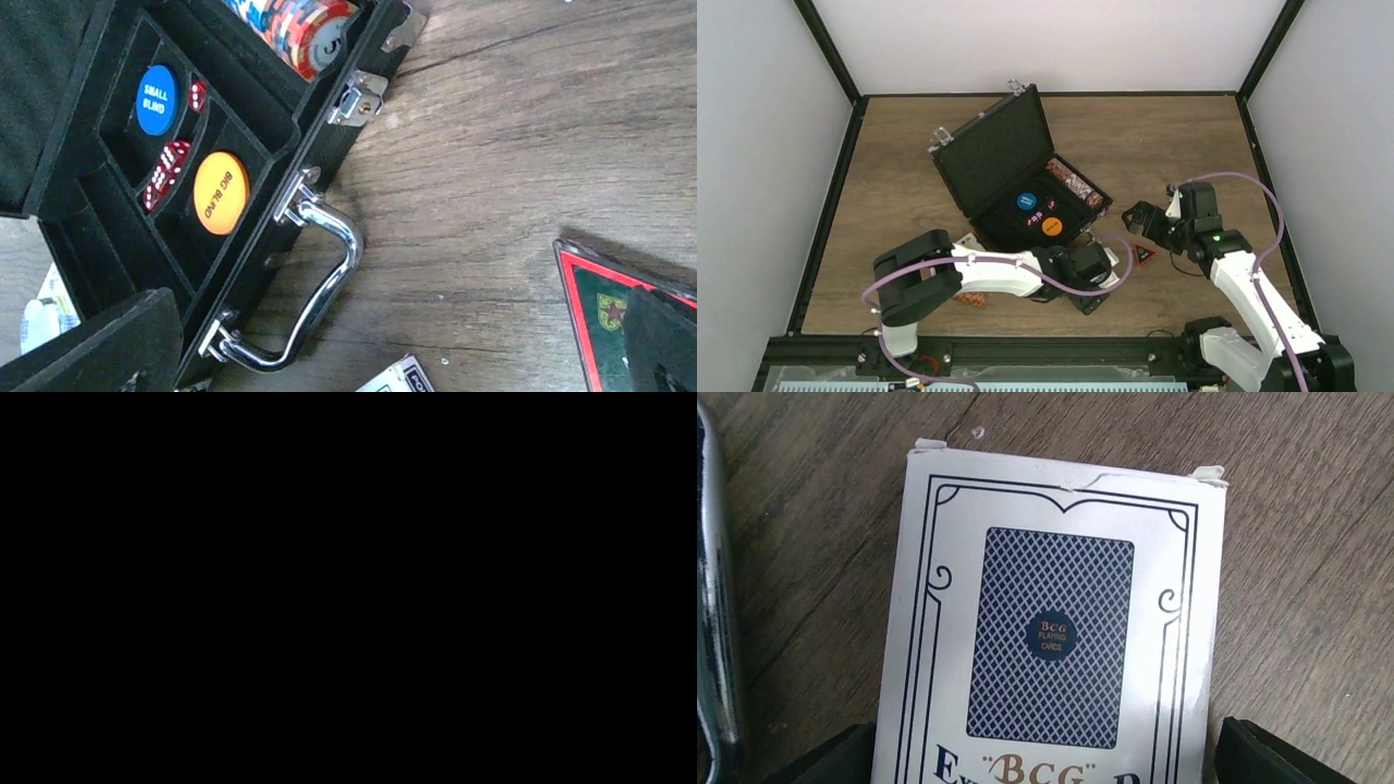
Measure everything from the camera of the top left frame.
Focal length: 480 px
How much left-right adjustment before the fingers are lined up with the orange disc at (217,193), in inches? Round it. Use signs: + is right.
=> -4
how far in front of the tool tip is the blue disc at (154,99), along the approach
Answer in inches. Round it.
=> 9
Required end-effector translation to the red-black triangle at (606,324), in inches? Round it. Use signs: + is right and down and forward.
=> [3, 2, 2]
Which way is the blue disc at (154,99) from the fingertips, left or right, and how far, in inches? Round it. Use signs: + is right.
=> -7
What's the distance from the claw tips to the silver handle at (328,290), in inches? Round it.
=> 6
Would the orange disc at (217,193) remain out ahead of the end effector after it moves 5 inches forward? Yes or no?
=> Yes
